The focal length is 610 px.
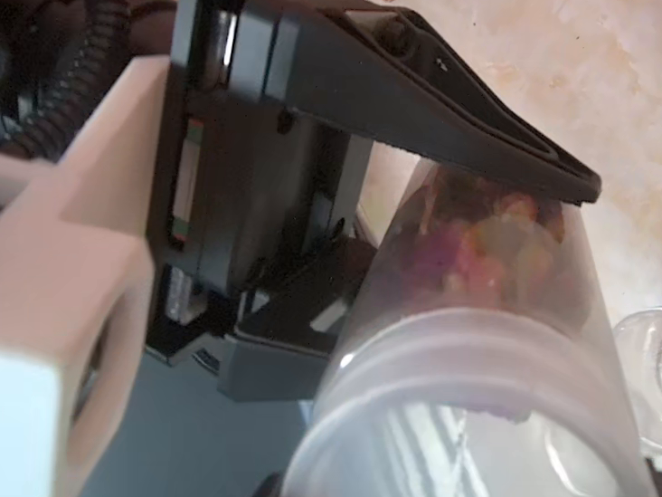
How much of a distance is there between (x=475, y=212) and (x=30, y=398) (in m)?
0.084

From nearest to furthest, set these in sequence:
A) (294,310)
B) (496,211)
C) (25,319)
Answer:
(25,319), (496,211), (294,310)

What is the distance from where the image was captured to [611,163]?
0.410 m

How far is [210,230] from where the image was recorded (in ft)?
0.504

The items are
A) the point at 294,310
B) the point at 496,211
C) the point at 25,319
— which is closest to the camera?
the point at 25,319

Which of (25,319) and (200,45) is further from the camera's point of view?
(200,45)

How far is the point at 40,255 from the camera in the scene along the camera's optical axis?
0.325ft

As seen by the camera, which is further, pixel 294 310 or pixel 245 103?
pixel 294 310

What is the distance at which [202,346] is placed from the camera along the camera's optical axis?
177mm

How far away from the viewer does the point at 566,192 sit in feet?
0.463

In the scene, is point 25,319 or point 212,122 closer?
point 25,319

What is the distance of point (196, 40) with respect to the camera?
0.147 meters

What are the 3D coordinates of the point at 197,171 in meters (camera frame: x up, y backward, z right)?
(0.018, -0.151, -0.029)

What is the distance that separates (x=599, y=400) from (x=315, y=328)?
9.2cm

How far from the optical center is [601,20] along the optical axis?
0.427 meters

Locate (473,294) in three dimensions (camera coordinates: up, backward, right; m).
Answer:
(-0.007, -0.101, 0.025)

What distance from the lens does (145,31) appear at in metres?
0.170

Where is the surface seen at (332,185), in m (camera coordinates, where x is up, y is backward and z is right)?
(0.018, -0.183, 0.002)

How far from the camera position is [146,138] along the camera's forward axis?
0.145 m

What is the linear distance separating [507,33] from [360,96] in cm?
39.6

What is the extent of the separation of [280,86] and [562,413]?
9.1 centimetres

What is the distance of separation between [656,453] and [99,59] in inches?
14.67

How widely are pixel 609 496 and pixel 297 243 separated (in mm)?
115
